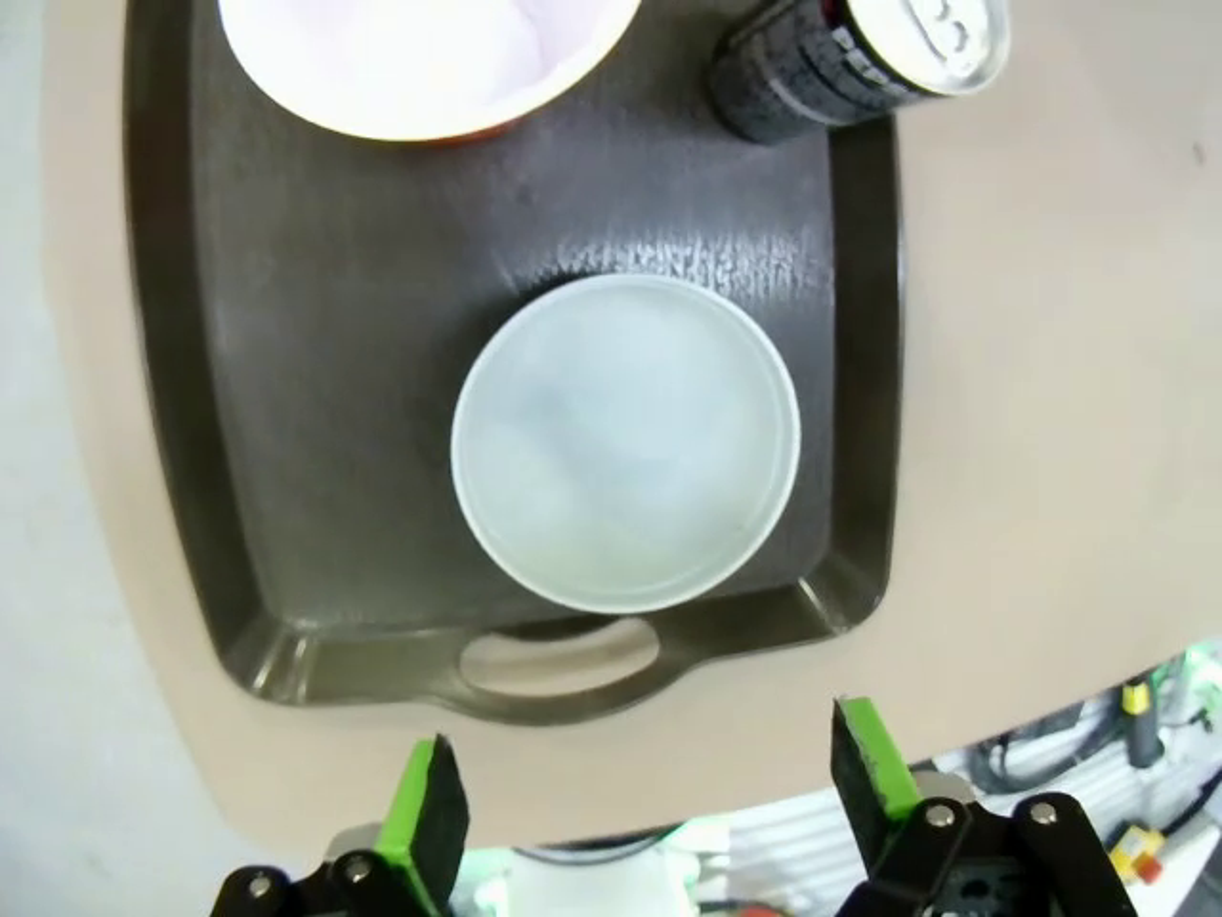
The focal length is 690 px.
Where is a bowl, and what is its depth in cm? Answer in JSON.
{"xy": [627, 444], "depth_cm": 28.1}
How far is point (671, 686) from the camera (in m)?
0.333
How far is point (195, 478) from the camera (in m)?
0.243
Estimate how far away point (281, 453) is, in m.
0.253
